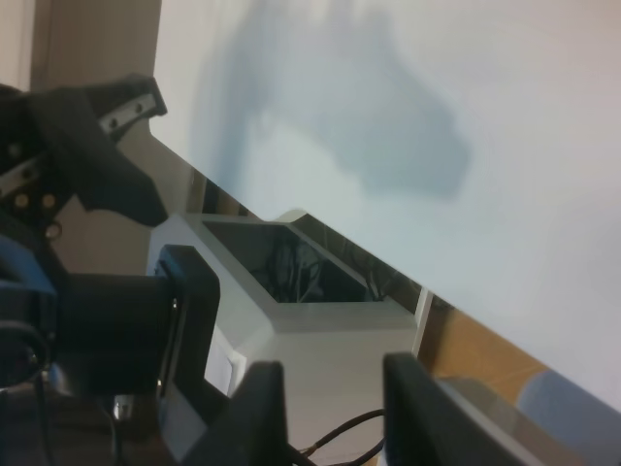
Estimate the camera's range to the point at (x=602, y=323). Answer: About 8.0 inches.
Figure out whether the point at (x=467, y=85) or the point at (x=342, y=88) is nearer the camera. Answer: The point at (x=467, y=85) is nearer.
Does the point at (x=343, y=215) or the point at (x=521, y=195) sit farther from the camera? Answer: I think the point at (x=343, y=215).
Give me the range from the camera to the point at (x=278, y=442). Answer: 4.1 inches, roughly.
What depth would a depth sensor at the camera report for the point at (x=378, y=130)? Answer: 12.5 inches or so.
